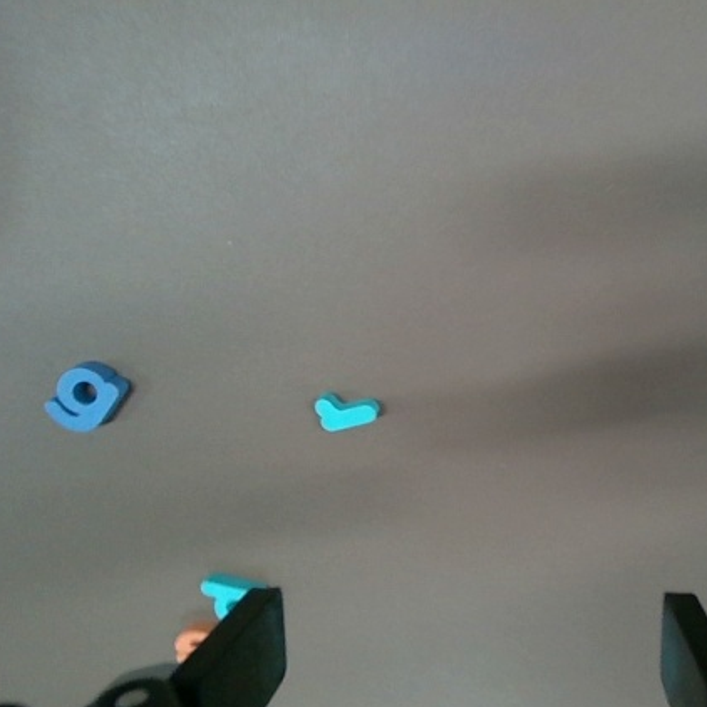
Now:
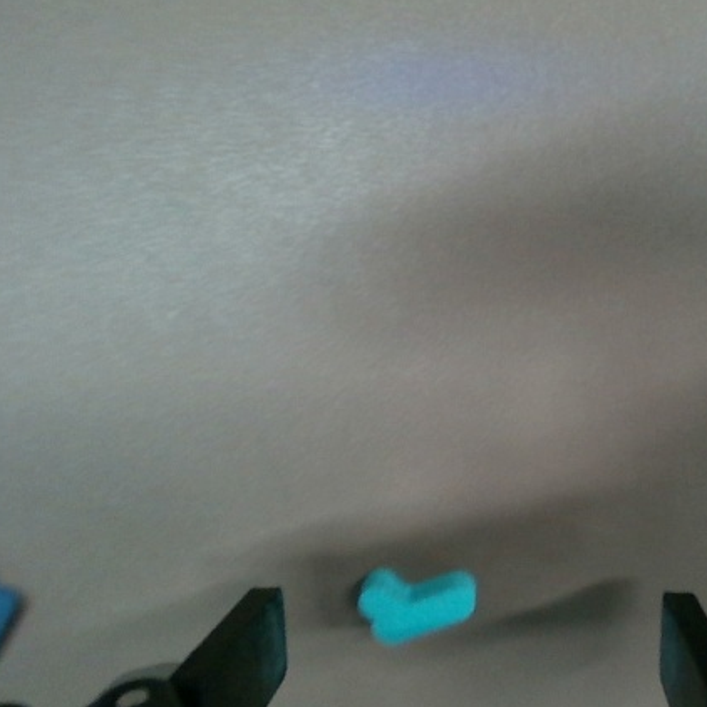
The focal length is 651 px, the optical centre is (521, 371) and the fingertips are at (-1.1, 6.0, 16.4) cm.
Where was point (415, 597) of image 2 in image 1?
[345, 408]
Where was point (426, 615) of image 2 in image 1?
[351, 418]
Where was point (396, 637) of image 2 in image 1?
[334, 427]
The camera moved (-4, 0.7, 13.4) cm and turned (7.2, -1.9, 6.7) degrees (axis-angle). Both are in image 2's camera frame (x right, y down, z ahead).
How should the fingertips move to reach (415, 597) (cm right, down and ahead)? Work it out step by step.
Match in image 1: (345, 408)
Lens distortion: small
With the camera's turn undone = (345, 408) rotated by (-7.2, 1.9, -6.7) degrees = (376, 510)
Disparity in y = 510 - 597 = -87 px
Pixels from centre = 510 - 371 = 139 px
Depth = (focal length · move down - pixels from centre · move ahead) / disparity = (651 · 0.7 - 139 · 13.4) / (-87) = (455.7 - 1862.6) / (-87) = -1406.9 / (-87) = 16.2 cm
Right of the camera = (x - centre x) · depth / focal length = (415 - 521) · 16.2 / 651 = -2.6 cm
Down from the camera = (y - centre y) · depth / focal length = (597 - 371) · 16.2 / 651 = 5.6 cm
Offset = (right, down, depth) - fingertips = (-2.6, 5.6, 16.2) - (-1.1, 6.0, 16.4) = (-1.5, -0.4, -0.2) cm
Would the fingertips close on that exact spot? yes
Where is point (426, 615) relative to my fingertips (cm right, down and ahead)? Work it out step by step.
Match in image 1: (351, 418)
Lens distortion: small
With the camera's turn undone = (351, 418) rotated by (-7.2, 1.9, -6.7) degrees = (382, 519)
Disparity in y = 519 - 615 = -96 px
Pixels from centre = 519 - 371 = 148 px
Depth = (focal length · move down - pixels from centre · move ahead) / disparity = (651 · 0.7 - 148 · 13.4) / (-96) = (455.7 - 1983.2) / (-96) = -1527.5 / (-96) = 15.9 cm
Right of the camera = (x - centre x) · depth / focal length = (426 - 521) · 15.9 / 651 = -2.3 cm
Down from the camera = (y - centre y) · depth / focal length = (615 - 371) · 15.9 / 651 = 6.0 cm
Offset = (right, down, depth) - fingertips = (-2.3, 6.0, 15.9) - (-1.1, 6.0, 16.4) = (-1.2, 0.0, -0.5) cm
Would the fingertips close on that exact spot? yes
